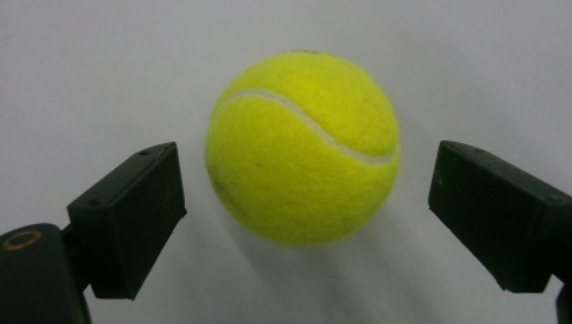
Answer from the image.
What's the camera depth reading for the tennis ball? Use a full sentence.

In camera coordinates, the tennis ball has a depth of 0.075m.

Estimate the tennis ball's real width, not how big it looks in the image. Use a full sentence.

The real-world width of the tennis ball is close to 0.058m.

